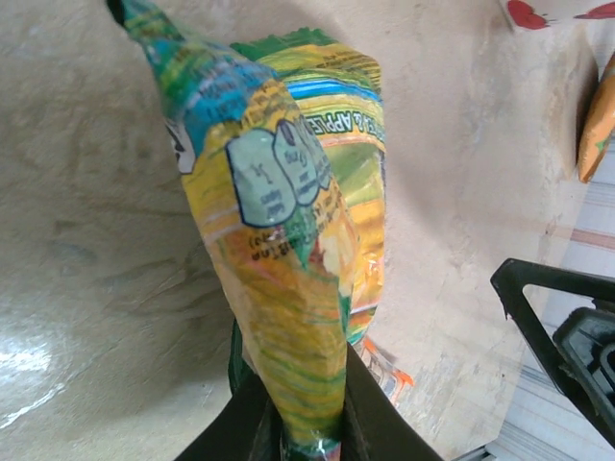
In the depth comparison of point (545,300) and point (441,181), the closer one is point (441,181).
